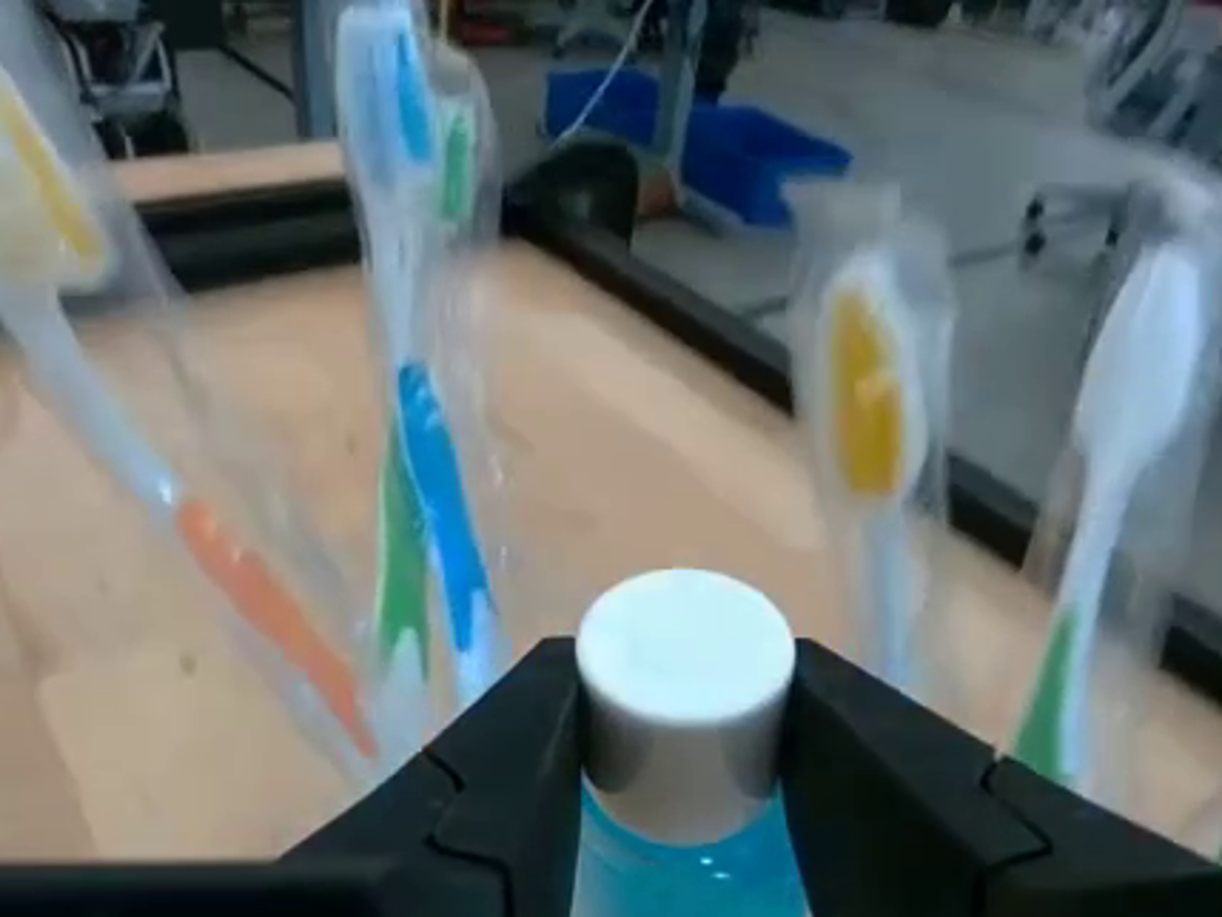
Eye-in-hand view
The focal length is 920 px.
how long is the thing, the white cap Best guess, 2.9 centimetres.
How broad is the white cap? I'd say 1.9 centimetres.
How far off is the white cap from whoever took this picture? I'd estimate 9.5 centimetres.
